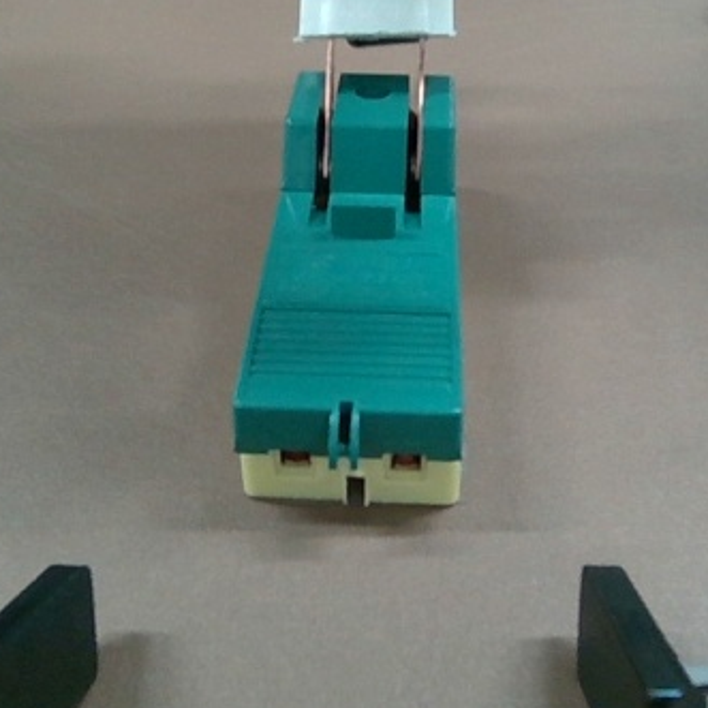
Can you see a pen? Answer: no
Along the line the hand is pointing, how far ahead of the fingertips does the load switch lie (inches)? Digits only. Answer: 0.2
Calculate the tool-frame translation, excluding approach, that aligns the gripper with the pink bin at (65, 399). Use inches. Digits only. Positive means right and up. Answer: no pink bin visible
